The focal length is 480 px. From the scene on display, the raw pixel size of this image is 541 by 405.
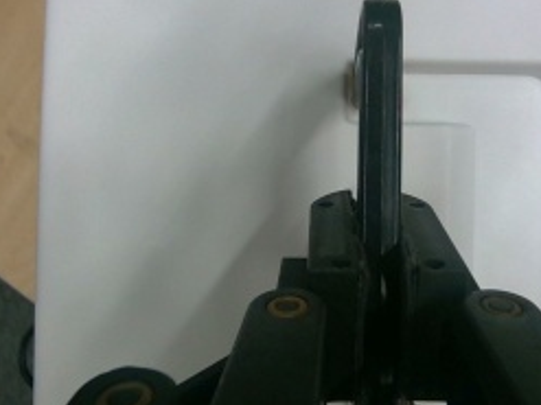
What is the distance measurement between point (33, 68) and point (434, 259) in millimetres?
335

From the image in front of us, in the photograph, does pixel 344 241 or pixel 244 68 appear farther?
pixel 244 68

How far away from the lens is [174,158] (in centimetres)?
18.0

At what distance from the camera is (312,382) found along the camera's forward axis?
5.8 centimetres

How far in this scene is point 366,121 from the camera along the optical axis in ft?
0.296

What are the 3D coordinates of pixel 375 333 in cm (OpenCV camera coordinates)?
(2.0, 2.4, 8.6)

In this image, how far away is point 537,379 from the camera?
0.176ft

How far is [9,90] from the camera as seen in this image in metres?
0.342

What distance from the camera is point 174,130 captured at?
0.180m

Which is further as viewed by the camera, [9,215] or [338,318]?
[9,215]

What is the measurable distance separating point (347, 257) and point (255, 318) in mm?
20

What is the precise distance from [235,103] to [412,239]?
0.353ft

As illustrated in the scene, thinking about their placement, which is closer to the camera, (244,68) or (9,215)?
(244,68)

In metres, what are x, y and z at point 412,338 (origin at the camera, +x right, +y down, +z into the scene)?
(0.024, 0.023, 0.076)

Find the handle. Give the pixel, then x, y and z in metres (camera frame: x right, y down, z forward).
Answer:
(380, 119), at (0.021, -0.016, 0.089)

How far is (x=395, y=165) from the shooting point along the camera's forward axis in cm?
8.9

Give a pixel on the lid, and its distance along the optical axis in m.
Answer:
(187, 119), 0.179 m

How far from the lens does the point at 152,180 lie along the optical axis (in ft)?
0.591

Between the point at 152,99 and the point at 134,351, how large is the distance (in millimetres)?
93
